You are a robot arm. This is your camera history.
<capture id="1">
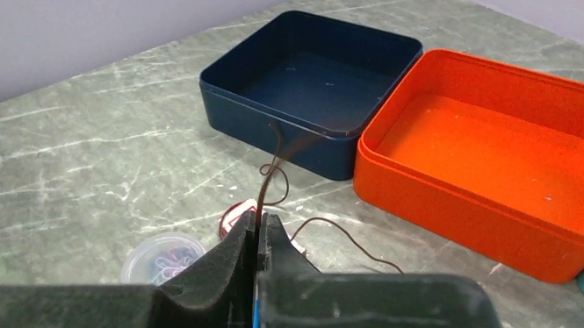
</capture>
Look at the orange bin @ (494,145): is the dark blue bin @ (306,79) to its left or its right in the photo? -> left
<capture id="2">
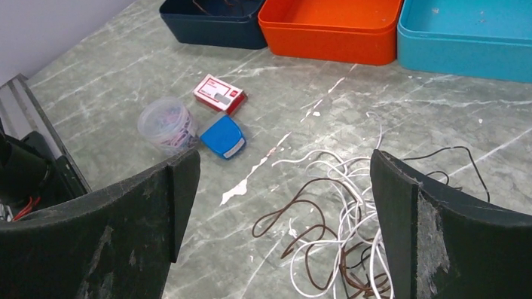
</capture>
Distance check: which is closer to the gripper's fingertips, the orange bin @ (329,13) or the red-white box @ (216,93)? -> red-white box
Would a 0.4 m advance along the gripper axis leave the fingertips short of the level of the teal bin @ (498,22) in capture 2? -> nope
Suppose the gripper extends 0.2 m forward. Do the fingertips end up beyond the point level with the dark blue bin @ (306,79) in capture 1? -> nope
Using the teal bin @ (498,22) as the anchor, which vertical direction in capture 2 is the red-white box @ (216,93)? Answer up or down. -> down
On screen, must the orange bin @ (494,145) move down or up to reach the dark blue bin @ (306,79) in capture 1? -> up
